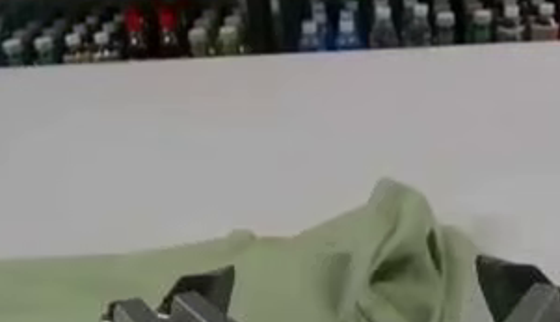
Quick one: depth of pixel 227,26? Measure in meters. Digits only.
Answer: 1.377
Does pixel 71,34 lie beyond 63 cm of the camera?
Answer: Yes.
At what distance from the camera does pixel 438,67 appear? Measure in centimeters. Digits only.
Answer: 55.6
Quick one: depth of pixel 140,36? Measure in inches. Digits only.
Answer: 55.1
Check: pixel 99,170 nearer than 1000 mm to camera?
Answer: Yes.
